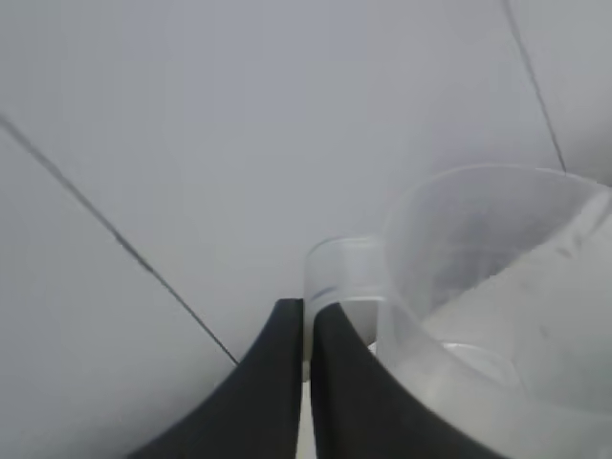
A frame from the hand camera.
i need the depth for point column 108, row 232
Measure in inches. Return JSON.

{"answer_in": 17.3}

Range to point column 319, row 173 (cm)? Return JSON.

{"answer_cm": 47.9}

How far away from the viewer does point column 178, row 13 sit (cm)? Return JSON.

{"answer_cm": 38.9}

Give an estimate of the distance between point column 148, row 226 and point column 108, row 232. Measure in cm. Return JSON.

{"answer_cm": 3.4}

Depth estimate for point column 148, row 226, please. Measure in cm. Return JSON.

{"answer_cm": 44.8}

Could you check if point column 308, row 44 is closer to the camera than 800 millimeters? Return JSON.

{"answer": true}

